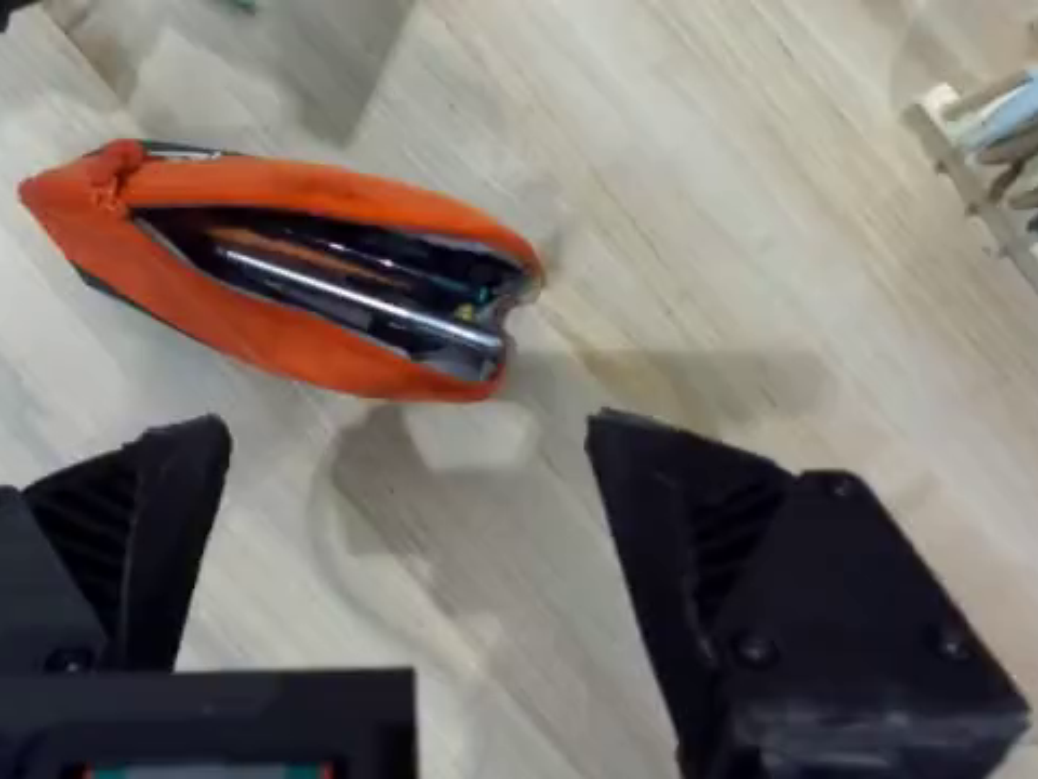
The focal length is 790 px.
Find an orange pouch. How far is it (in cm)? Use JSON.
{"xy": [323, 269], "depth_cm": 36.2}
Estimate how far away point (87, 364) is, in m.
0.42
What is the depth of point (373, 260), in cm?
35.3
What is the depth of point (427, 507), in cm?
40.1
